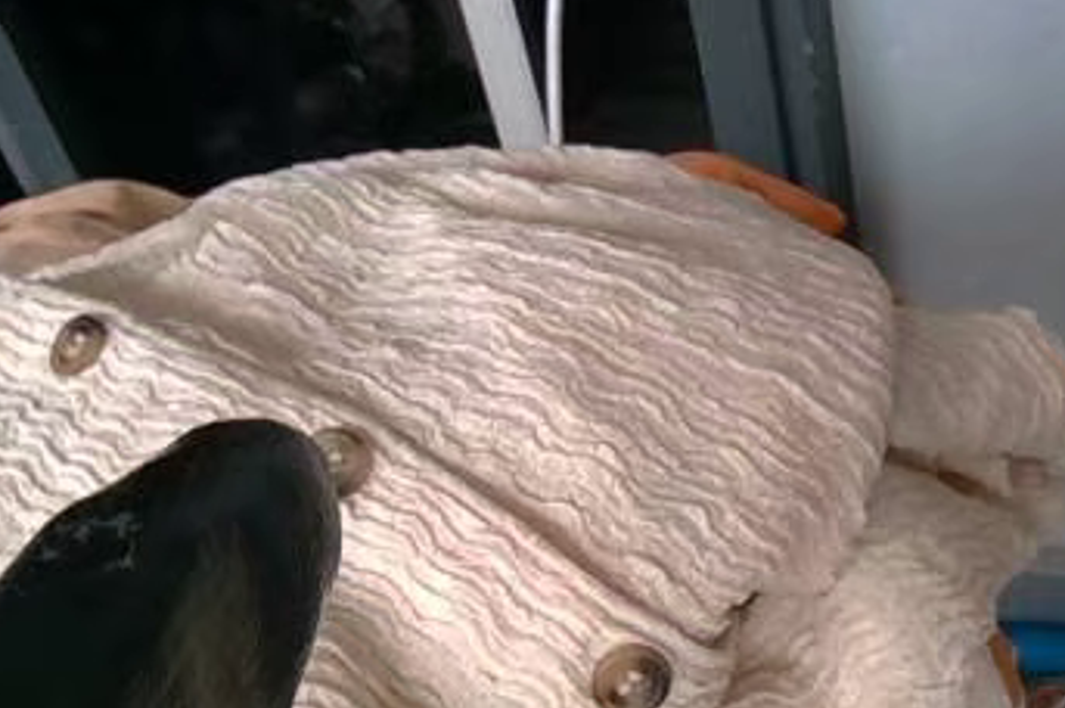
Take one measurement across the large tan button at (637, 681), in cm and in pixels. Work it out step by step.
True span ≈ 1.2 cm
Endpoints: (594, 681), (672, 681)
Span in the image = 672 - 594 = 78 px
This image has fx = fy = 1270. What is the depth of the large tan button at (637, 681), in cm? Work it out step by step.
Distance from the camera = focal length * true span / span in the image = 1270 * 1.2 / 78 = 19.5 cm
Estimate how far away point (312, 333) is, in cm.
22.4
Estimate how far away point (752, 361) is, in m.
0.222
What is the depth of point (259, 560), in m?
0.088
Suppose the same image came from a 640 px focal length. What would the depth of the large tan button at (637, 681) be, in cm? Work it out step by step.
Distance from the camera = focal length * true span / span in the image = 640 * 1.2 / 78 = 9.8 cm
